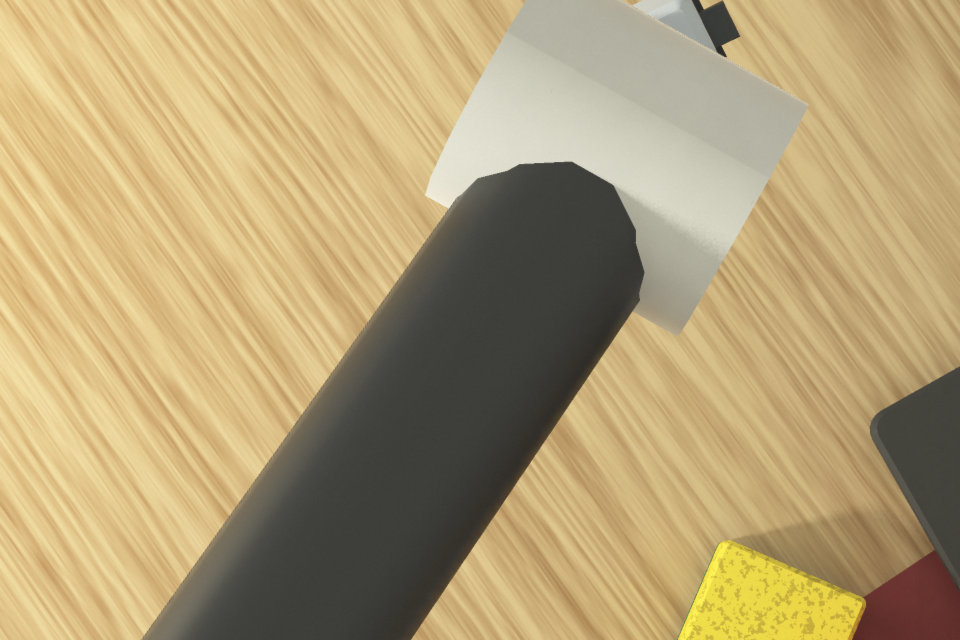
lens-to-point at column 719, row 564 distance: 1.39 m.
true distance the point at column 281, row 369 to the point at column 704, row 163: 0.49 m.
greater camera distance (the point at column 704, row 163, the point at column 281, row 369): The point at column 281, row 369.
dist the point at column 601, row 380 to the point at column 398, row 64: 0.17 m.
measured depth of the point at column 228, row 499: 1.42 m.
